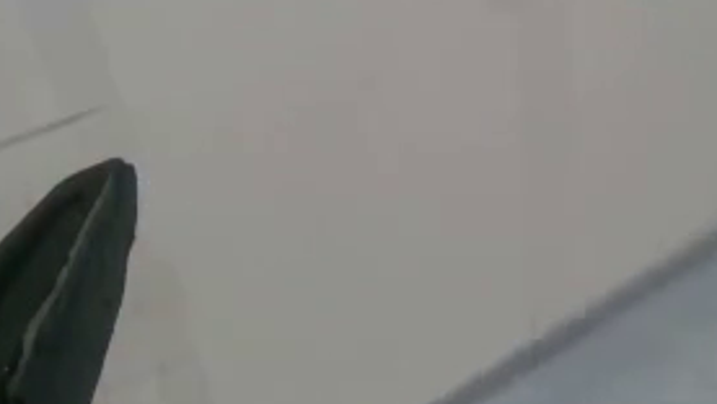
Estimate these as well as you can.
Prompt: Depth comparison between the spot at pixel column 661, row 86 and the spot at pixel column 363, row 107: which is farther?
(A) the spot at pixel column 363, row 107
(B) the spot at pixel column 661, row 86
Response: (B) the spot at pixel column 661, row 86

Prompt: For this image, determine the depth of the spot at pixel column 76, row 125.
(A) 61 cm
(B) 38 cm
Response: (A) 61 cm

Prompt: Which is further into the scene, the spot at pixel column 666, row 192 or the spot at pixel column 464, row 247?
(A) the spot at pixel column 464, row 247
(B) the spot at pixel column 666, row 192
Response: (B) the spot at pixel column 666, row 192

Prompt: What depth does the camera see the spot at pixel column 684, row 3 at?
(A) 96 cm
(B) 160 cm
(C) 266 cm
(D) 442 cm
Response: (A) 96 cm

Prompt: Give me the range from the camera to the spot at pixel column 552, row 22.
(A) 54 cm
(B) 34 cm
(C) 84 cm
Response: (C) 84 cm

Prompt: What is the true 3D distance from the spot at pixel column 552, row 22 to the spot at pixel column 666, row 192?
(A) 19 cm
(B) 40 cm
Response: (B) 40 cm

